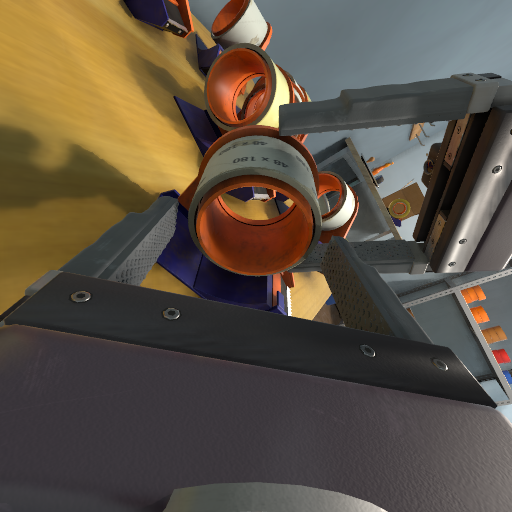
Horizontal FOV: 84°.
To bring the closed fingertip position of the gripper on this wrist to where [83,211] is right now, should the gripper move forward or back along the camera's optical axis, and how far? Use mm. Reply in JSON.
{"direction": "back", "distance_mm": 21}

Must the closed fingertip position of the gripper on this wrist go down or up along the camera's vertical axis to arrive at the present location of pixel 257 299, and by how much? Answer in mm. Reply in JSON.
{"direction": "down", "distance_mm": 48}

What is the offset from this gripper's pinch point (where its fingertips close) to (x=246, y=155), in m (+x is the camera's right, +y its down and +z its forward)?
(-0.004, -0.044, -0.023)

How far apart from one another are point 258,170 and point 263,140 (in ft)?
0.130

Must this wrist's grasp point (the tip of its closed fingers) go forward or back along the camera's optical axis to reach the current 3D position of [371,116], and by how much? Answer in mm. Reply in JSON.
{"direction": "back", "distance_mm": 35}

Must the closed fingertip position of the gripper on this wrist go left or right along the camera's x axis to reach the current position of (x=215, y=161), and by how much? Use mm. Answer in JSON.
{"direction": "left", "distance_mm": 23}

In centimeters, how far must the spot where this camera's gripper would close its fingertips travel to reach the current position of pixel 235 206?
16.2

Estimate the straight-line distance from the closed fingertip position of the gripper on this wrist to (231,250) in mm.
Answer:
28

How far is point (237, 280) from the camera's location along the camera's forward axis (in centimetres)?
23.6

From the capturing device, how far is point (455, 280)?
2.652 meters

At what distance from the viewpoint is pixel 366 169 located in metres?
1.576

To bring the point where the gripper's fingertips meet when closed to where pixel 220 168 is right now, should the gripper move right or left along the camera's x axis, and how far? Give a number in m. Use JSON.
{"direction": "left", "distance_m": 0.018}

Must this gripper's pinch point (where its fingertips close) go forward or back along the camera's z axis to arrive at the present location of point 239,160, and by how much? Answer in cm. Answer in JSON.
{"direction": "back", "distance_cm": 2.6}

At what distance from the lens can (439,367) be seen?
0.074m

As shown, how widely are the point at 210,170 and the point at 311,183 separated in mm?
62

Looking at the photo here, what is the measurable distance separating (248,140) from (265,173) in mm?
41

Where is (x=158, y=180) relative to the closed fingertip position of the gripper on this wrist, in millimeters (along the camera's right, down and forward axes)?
(-79, -49, 51)

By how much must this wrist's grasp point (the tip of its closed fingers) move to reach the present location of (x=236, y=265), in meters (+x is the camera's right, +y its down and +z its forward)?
(-0.012, 0.021, 0.013)

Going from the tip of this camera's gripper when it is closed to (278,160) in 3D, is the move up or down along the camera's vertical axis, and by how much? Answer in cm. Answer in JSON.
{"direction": "up", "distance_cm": 4.0}

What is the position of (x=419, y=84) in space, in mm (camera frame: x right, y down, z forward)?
(89, -93, 154)
